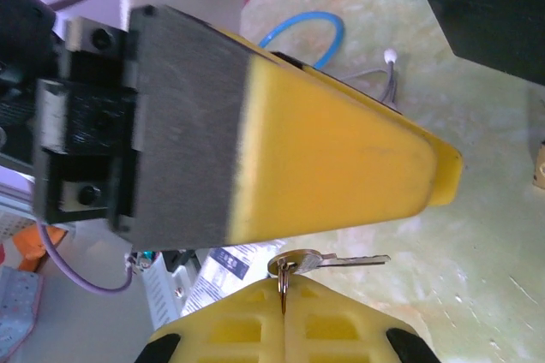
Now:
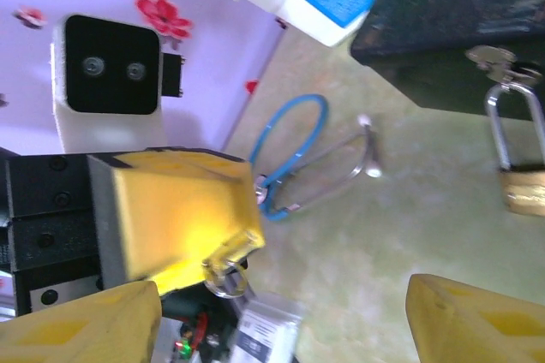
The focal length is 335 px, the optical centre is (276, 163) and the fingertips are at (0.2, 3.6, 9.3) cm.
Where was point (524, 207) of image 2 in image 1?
out of view
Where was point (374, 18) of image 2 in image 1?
out of view
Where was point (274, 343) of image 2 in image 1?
[252, 262]
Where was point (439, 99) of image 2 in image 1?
[485, 52]
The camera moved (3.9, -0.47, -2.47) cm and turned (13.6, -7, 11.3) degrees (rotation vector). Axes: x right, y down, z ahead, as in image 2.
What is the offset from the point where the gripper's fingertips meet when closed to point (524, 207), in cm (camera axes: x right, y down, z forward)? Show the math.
Match in image 1: out of view, so can't triangulate
Estimated depth ≈ 17.9 cm
Right of the camera ≈ 13.4 cm
Down from the camera ≈ 2.4 cm
From the fingertips = (right, down, depth) - fingertips = (13.4, 2.4, 17.9) - (0.2, 3.6, 9.3) = (13.2, -1.2, 8.6) cm
Between the fingers? no
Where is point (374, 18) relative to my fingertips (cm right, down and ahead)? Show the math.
Match in image 1: out of view, so can't triangulate
Estimated depth ≈ 24.7 cm
Right of the camera = (x - centre x) × depth / focal length = (374 - 276) × 24.7 / 335 = 7.2 cm
Down from the camera = (y - centre y) × depth / focal length = (18 - 163) × 24.7 / 335 = -10.7 cm
From the fingertips = (right, down, depth) - fingertips = (7.2, -10.7, 24.7) - (0.2, 3.6, 9.3) = (7.0, -14.3, 15.4) cm
Between the fingers? no
